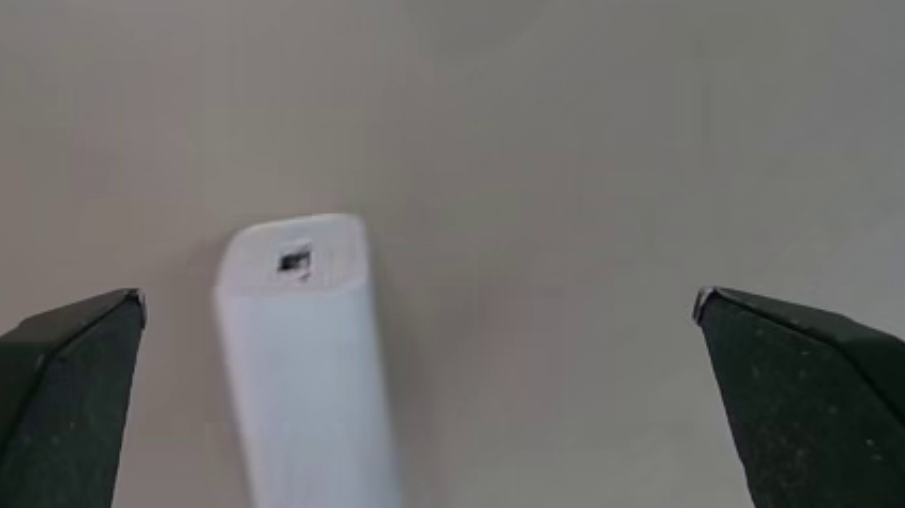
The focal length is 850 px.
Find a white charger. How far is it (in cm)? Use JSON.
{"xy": [291, 295], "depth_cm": 11.1}
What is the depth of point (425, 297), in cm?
13.4
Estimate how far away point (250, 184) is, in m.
0.13
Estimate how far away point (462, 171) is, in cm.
12.7
